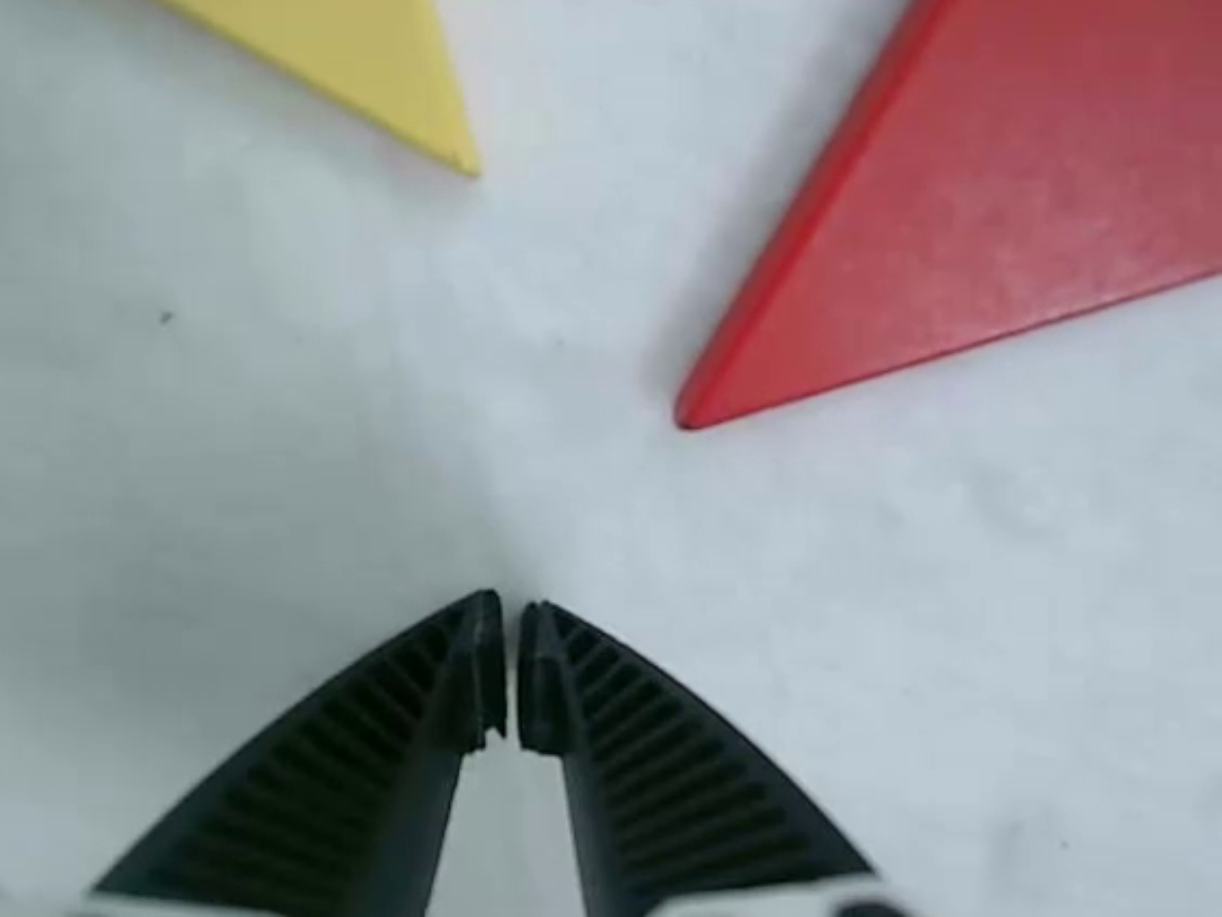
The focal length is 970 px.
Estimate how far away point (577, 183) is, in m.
0.105
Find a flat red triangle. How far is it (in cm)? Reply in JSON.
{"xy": [963, 213], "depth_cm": 9.8}
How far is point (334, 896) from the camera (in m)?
0.082
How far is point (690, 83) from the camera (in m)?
0.101
